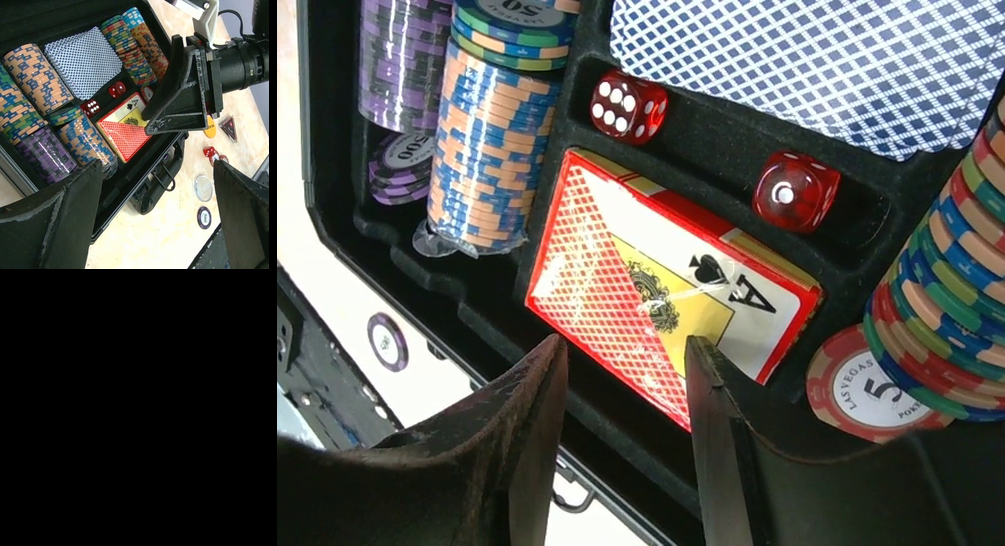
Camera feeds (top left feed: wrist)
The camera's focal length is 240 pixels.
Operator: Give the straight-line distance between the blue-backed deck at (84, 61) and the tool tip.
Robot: Estimated at 21.4 cm.
